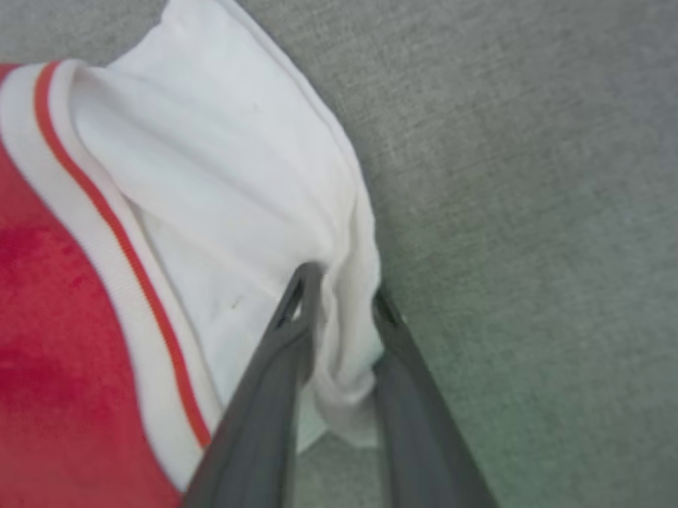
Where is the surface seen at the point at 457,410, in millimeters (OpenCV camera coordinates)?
(30, 40, 95)

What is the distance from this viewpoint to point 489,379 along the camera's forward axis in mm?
93

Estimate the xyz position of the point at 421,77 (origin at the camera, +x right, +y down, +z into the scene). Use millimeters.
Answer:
(21, -46, 95)

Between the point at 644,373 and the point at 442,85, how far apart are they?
85mm

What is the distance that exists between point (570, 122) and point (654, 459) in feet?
0.273

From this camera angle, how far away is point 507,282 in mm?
93

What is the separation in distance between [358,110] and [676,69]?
0.076 m

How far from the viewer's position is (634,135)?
0.283 feet

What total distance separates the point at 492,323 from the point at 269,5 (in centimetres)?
10.7

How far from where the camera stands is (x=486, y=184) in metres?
0.093

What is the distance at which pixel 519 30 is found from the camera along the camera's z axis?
3.59 inches

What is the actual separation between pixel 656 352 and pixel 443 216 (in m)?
0.059

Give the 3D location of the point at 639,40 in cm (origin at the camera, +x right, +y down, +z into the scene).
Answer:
(7.2, -5.1, 8.6)

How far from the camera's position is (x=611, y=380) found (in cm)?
8.8

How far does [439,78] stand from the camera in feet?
0.309

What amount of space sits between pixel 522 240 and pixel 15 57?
167mm

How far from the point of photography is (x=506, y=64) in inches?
3.60

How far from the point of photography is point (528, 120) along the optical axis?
0.091 m
